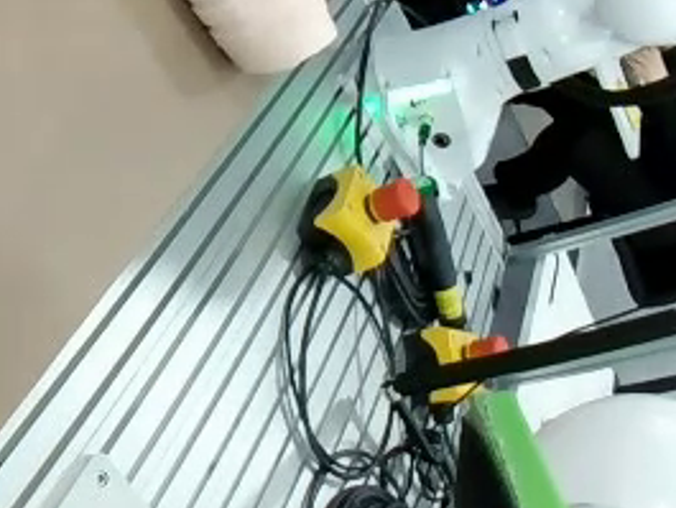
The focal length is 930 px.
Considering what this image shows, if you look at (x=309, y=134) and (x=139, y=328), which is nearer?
(x=139, y=328)

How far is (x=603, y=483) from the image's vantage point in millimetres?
377

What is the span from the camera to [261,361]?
0.783m

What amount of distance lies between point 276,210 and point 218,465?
0.259m

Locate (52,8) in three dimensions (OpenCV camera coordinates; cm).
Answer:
(-14.6, -12.6, 45.0)

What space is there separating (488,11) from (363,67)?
16.4cm

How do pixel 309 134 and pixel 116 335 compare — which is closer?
pixel 116 335

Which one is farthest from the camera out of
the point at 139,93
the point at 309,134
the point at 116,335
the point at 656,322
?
the point at 309,134

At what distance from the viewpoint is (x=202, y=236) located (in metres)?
0.751

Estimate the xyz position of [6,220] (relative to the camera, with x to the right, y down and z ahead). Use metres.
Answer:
(-0.148, -0.014, 0.396)

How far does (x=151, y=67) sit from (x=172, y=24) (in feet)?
0.135

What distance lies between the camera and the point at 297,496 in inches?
30.91

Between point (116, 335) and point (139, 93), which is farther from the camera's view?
point (116, 335)

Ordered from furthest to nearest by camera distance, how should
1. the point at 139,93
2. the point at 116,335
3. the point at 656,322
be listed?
1. the point at 656,322
2. the point at 116,335
3. the point at 139,93

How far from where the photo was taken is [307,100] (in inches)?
37.60

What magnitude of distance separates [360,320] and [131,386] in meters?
0.350

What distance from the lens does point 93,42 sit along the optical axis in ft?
1.554

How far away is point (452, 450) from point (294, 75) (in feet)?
1.433

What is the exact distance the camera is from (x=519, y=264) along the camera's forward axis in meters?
1.359

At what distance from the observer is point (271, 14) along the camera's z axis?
1.768 feet

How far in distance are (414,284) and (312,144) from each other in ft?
0.649

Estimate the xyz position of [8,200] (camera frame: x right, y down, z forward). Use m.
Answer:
(-0.148, -0.023, 0.400)

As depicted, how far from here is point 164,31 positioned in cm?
52.9
